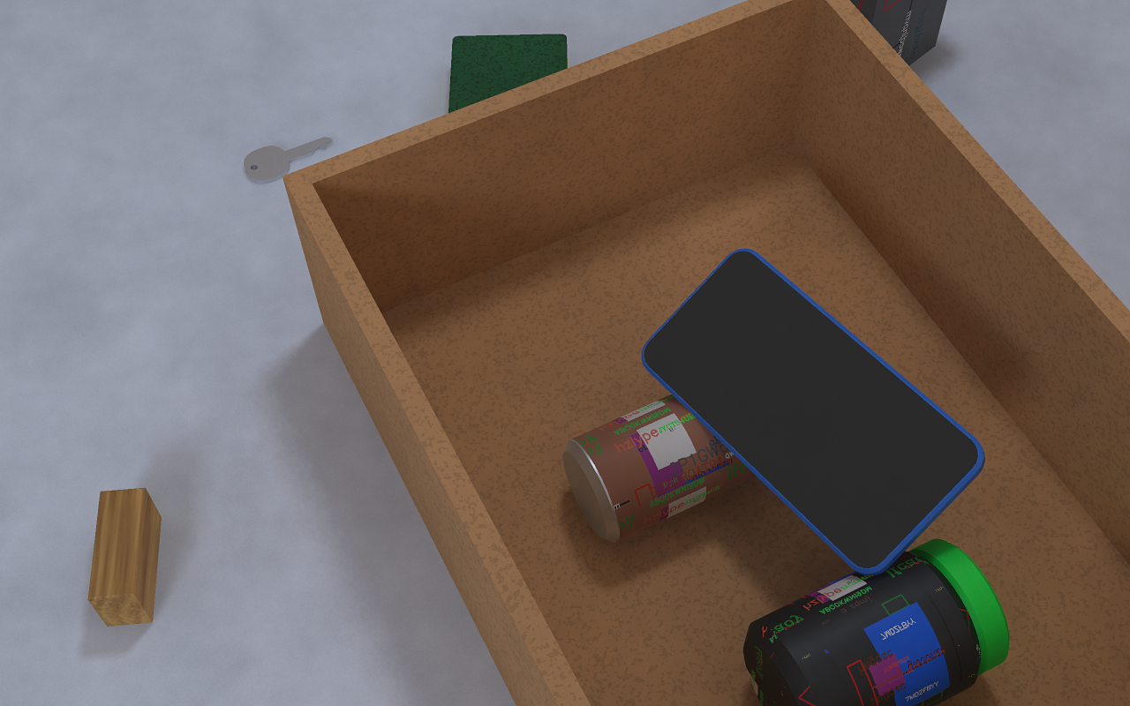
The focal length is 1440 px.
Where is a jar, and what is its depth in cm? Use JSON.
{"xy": [882, 635], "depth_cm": 59.7}
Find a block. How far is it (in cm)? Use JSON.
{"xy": [125, 557], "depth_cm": 66.6}
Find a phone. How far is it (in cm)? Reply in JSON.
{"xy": [812, 411], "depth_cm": 64.8}
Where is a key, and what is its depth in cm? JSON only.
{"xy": [279, 160], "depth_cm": 83.9}
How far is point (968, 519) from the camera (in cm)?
69.9
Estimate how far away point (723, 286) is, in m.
0.686
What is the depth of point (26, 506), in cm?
71.8
